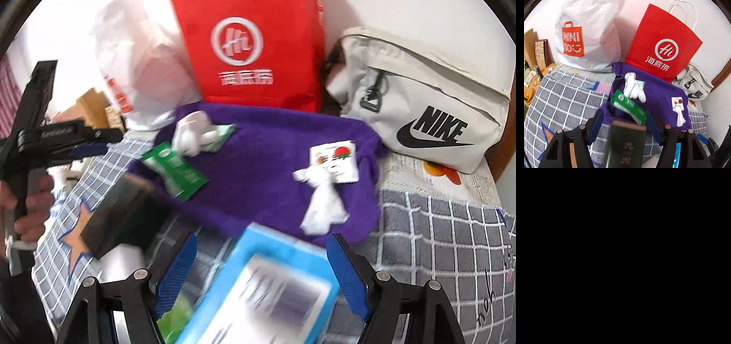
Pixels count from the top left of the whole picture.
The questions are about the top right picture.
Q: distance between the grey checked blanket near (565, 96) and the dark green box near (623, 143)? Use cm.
approx 20.3 cm
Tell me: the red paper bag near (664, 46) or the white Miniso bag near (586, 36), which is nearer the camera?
Should be the white Miniso bag.
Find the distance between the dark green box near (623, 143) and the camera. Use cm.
Its depth is about 12.8 cm.
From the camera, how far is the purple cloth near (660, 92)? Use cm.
Looks like 32.8 cm.
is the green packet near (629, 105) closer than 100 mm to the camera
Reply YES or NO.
NO
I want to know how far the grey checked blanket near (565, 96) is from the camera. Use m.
About 0.193 m from the camera.
